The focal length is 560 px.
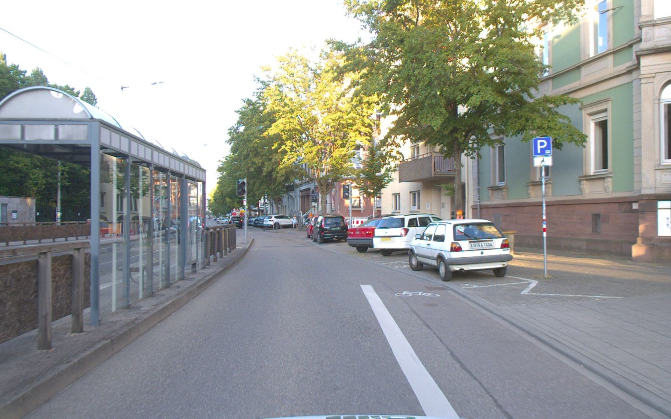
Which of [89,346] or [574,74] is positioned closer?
[89,346]

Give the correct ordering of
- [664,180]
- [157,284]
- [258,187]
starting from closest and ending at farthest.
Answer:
[157,284] → [664,180] → [258,187]

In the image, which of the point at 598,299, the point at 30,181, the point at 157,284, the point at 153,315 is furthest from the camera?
the point at 30,181

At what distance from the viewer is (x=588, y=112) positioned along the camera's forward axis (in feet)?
65.2

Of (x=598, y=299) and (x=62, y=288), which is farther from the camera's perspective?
(x=598, y=299)

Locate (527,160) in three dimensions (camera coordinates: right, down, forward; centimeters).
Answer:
(779, -181, 2360)

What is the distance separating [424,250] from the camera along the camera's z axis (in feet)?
50.4

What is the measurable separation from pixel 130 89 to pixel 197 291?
1001 centimetres

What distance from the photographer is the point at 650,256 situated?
51.7ft

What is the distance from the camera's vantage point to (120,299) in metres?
9.65

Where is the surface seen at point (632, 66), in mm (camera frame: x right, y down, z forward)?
(9060, -4136, 17545)

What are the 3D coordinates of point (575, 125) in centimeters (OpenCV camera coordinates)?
(854, -279, 2059)

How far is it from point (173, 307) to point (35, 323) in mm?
3648

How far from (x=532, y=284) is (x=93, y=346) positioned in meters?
9.33

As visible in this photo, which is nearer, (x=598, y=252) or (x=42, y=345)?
(x=42, y=345)

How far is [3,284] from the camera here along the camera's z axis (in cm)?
510

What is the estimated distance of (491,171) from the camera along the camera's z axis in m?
26.5

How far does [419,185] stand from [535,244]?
43.0ft

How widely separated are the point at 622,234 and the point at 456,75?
7.22 m

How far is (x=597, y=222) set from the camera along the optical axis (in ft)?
63.9

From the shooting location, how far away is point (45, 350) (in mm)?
5826

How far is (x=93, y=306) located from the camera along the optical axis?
7.19m

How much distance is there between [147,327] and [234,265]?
9.96 meters
